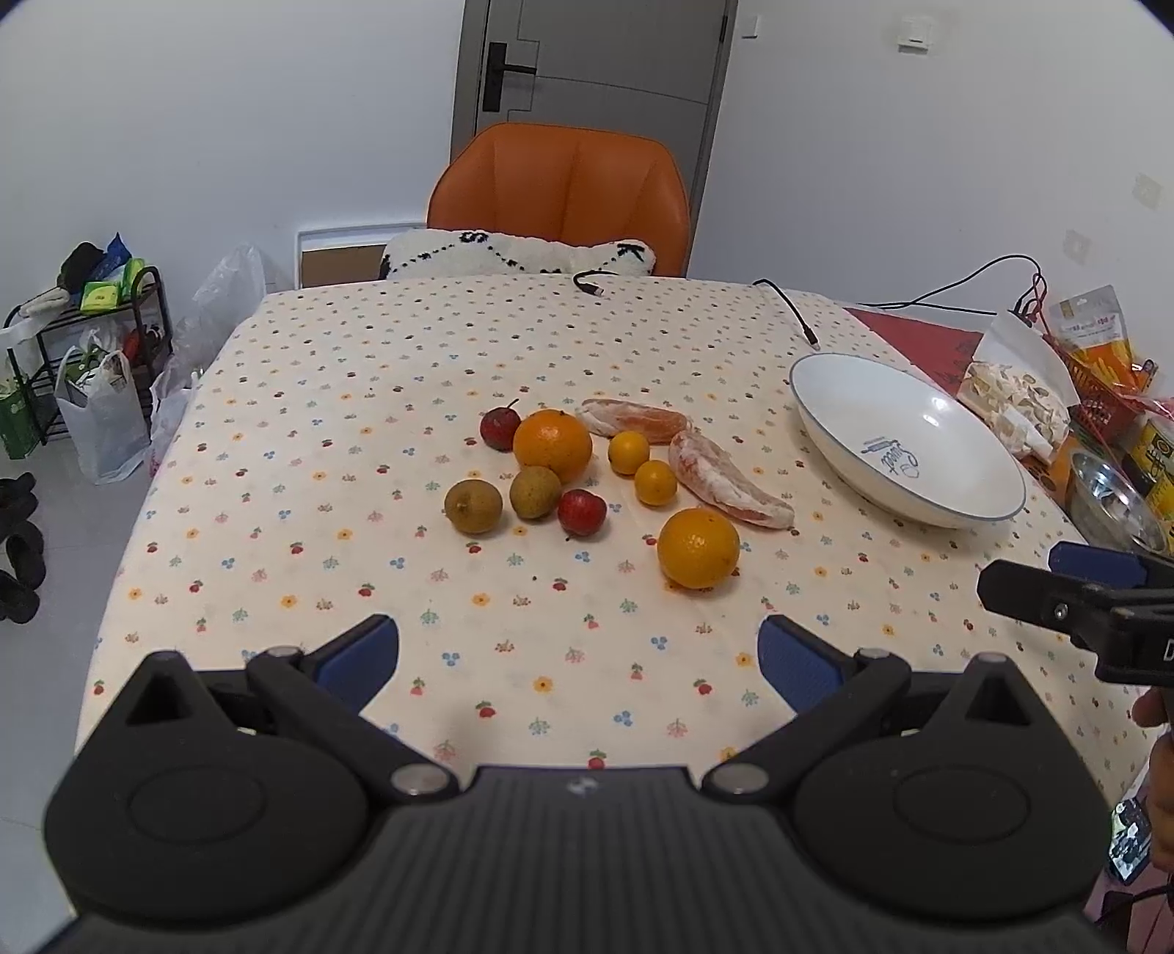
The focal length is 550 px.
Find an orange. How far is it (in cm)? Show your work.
Position in the image: (552, 439)
Opposite edges: (517, 428), (590, 458)
Span in the image = √((590 - 517)² + (458 - 428)²) = 79 px
Physical span ≈ 4.2 cm
Depth = focal length · physical span / span in the image = 550 · 4.2 / 79 = 29.2 cm
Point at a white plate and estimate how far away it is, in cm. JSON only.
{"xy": [902, 442], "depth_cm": 38.6}
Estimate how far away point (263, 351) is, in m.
0.383
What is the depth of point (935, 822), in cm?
4.4
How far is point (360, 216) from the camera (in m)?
1.453
